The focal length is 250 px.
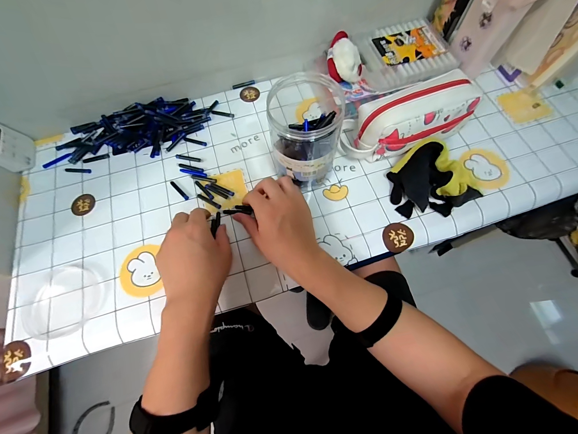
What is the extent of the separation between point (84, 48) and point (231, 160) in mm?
391

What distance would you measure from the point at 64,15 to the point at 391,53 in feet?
2.02

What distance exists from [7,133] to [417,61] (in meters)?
0.76

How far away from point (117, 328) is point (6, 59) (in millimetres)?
514

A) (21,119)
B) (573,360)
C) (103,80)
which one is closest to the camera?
(21,119)

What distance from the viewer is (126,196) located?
441 mm

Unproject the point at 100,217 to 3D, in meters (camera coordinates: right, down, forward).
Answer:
(-0.320, 0.001, 0.429)

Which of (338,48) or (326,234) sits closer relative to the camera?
(326,234)

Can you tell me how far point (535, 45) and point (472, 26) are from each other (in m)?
0.12

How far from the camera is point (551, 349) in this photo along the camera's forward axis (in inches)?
43.94

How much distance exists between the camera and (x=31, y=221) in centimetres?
43.4

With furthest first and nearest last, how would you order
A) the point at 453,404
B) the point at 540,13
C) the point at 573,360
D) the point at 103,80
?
1. the point at 573,360
2. the point at 103,80
3. the point at 540,13
4. the point at 453,404

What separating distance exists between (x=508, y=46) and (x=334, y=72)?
352 millimetres

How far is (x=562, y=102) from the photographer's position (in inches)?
19.16

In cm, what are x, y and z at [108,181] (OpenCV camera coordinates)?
(-32.5, -6.4, 45.7)

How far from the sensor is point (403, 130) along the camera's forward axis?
1.260 feet

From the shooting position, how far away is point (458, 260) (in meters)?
1.22

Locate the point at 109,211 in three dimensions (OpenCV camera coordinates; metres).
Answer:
(-0.307, -0.010, 0.433)

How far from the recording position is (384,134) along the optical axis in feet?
1.27

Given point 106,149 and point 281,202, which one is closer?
point 281,202

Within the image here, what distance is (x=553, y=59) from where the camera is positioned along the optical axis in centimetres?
43.7

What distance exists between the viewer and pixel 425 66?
1.551 feet
